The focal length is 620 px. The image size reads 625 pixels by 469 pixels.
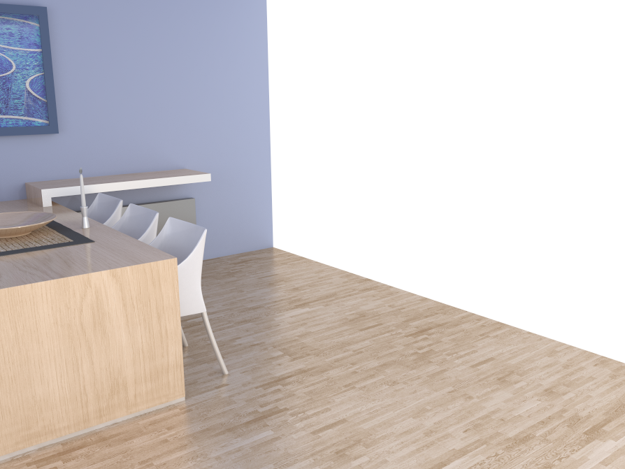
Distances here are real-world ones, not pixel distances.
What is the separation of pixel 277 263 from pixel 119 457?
301 cm

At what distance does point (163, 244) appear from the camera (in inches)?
137

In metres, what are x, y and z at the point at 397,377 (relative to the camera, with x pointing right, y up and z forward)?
(0.44, -0.75, 3.24)

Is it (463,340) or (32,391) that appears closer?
(32,391)

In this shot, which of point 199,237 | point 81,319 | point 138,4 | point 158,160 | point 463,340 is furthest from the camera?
point 158,160

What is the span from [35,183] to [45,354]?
234cm

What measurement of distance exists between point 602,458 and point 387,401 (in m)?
0.95

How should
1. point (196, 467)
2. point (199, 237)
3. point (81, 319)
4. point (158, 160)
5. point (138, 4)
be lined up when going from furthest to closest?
point (158, 160)
point (138, 4)
point (199, 237)
point (81, 319)
point (196, 467)

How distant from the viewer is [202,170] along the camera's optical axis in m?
5.47

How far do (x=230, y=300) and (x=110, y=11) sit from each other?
242 centimetres

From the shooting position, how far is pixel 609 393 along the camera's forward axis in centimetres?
305

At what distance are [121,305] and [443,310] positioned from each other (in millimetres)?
2289

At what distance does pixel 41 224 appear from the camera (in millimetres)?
3312

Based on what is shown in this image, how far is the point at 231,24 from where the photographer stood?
5400mm

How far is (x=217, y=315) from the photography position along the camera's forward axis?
4201mm

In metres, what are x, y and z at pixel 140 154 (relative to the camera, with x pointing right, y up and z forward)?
(-1.42, 0.66, 5.11)

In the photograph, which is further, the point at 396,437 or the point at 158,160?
the point at 158,160

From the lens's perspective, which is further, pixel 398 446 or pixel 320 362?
pixel 320 362

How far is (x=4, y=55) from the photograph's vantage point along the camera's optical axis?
14.2 feet

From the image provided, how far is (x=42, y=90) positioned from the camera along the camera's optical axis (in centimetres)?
451

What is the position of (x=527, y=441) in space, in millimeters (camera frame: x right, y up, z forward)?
(911, -877, 2639)

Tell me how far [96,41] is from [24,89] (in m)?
0.68

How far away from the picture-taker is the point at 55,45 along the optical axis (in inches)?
180
